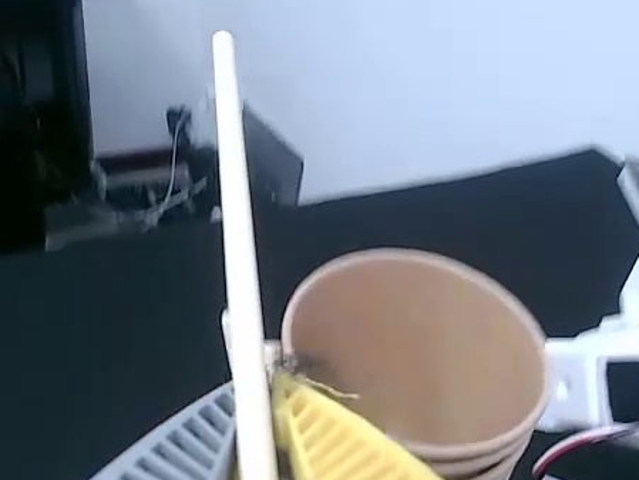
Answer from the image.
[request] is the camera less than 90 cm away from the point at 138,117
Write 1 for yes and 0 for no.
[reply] 0
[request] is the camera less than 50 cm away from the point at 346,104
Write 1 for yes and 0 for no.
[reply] 0
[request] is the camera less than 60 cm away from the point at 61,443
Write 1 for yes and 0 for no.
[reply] 1
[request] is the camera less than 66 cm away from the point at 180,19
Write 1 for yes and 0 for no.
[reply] 0
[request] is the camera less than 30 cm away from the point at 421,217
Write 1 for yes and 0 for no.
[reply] 0
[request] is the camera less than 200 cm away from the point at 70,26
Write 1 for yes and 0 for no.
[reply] 1
